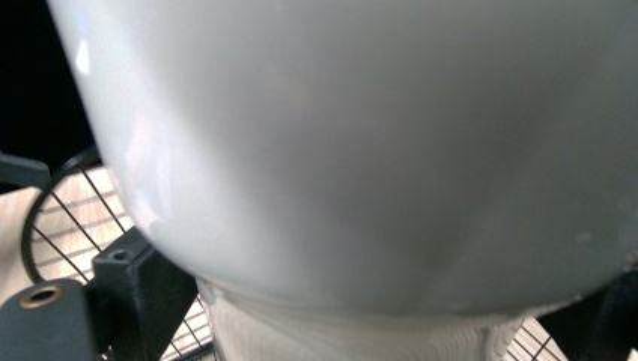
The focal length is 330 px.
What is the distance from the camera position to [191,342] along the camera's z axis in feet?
0.759

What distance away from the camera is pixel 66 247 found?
30.5 centimetres

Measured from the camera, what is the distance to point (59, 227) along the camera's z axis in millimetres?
326

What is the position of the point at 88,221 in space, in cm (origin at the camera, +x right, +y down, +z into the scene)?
(-23.6, 4.3, 33.2)

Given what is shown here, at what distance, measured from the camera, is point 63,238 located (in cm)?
31.5

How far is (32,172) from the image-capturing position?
10.92 inches

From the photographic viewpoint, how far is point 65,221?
0.333m

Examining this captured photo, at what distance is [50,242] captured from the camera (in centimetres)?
30.0

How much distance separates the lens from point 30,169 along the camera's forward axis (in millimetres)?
277

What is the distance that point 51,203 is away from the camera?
0.357 metres
